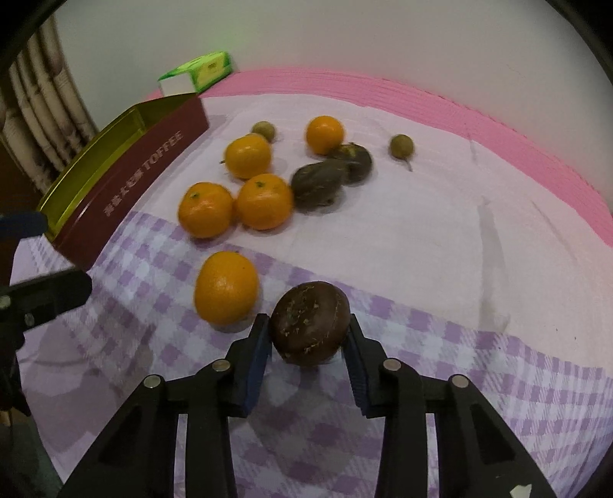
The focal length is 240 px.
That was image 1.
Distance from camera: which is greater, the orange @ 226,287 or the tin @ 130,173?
tin
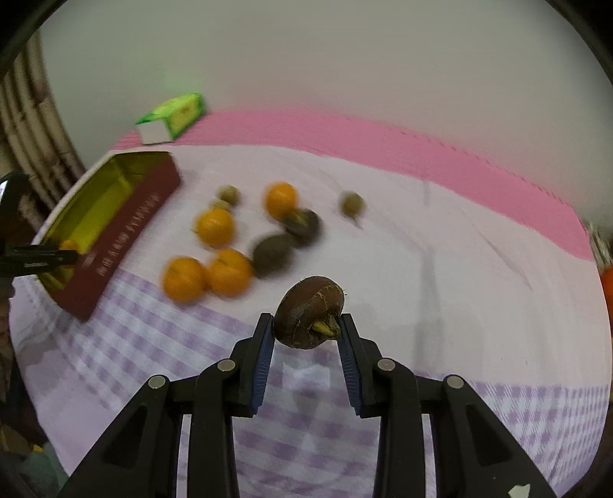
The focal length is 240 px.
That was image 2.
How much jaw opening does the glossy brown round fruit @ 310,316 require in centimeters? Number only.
3.0
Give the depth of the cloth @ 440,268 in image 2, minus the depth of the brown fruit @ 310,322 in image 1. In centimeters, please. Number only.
11.0
